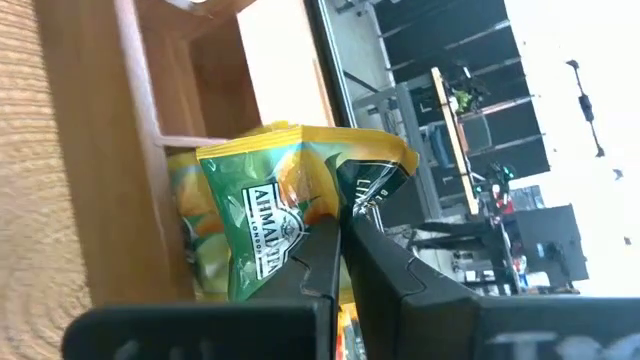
Which is farther from the spot the photo was taken from, the point at x=529, y=162 or the point at x=579, y=83?
the point at x=529, y=162
Check: the point at x=322, y=165 nearer than 0.3 m to camera? (yes/no)
yes
How much distance separates the camera from the point at x=397, y=21, in metres?
4.49 m
So how far is the point at x=322, y=165 from the point at x=579, y=83, in metres?
3.76 m
